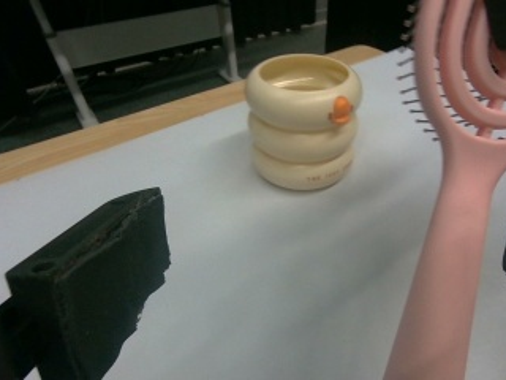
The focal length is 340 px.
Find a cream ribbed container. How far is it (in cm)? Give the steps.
Pixel: (294, 148)
Edge pixels: (303, 54), (303, 189)
Size in the image = 189 - 54 = 135 px
True size ~ 12.7 cm
Distance from the camera = focal length * true size / size in the image = 340 * 12.7 / 135 = 32.0 cm
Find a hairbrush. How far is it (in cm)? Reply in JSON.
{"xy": [492, 91], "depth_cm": 12.2}
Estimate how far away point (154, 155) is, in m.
0.368
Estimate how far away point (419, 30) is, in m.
0.114
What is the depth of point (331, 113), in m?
0.270
